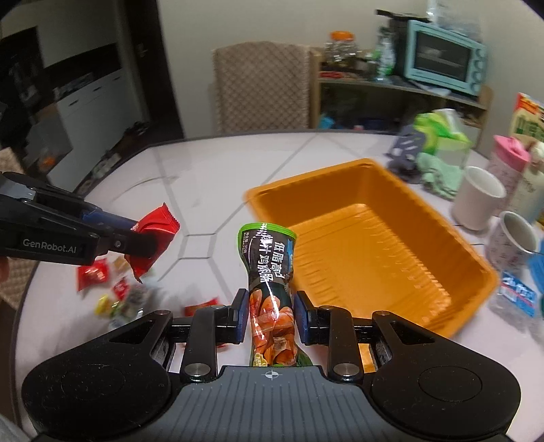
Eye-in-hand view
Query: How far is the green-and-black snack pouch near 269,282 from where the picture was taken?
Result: 145 millimetres.
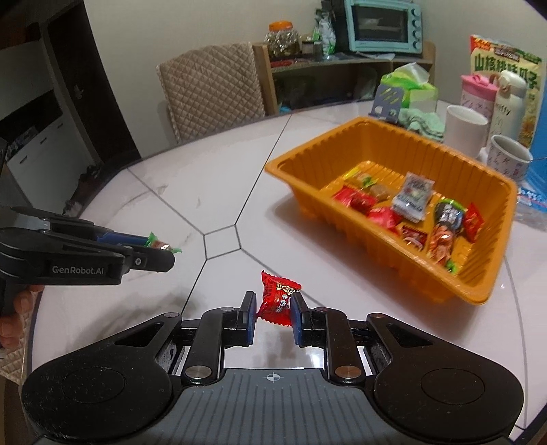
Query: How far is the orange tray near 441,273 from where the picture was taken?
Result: 167 millimetres.
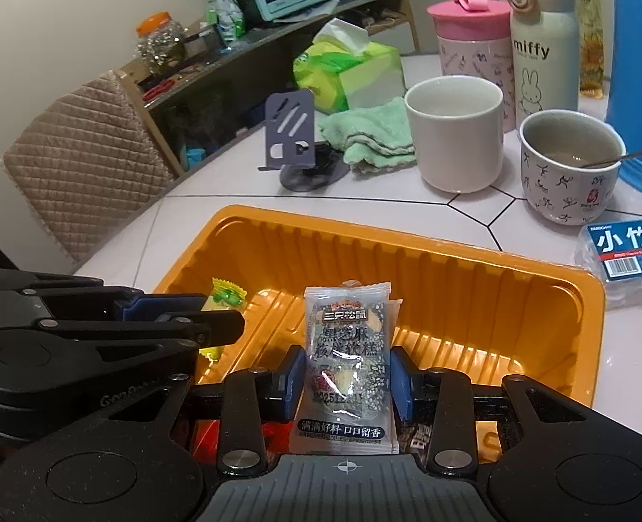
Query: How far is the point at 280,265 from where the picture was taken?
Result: 276 millimetres.
